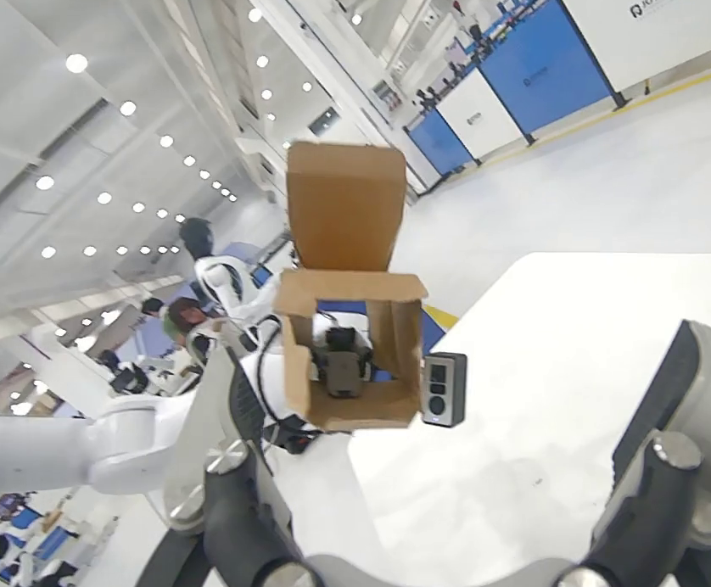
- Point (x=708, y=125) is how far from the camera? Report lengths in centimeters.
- 201.5 centimeters.
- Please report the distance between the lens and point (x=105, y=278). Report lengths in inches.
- 265.8 inches.
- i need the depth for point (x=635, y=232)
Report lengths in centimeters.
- 180.7 centimeters.
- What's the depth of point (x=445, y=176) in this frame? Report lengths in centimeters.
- 584.9 centimeters.
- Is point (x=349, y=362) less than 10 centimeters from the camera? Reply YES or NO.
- NO.
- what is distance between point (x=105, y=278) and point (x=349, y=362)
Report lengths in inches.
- 294.1 inches.
